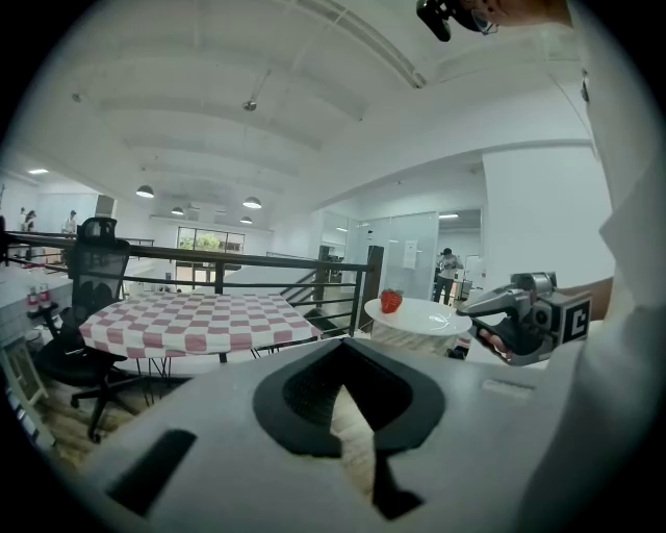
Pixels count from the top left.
I'd like the distance from the camera to the table at 198,319. I need it in m. Leave out the unit.
0.60
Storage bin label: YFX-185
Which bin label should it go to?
It should go to the bin labelled YFX-185.
Could you check if the strawberry at 389,302 is closer to the camera than 0.53m? (yes/no)
yes
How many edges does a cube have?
A cube has twelve edges.
What is the Euclidean distance between the table at 198,319 and the plate at 421,313, in m? Leave out the unit.
0.91
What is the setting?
It is a bright, white-walled indoor space with a dark railing and hanging lamps.
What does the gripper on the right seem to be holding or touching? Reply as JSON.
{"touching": "white plate"}
Estimate the distance between the camera and the plate at 421,313. I need it in m. Leave out the unit.
0.24
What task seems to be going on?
Moving or serving some fruit
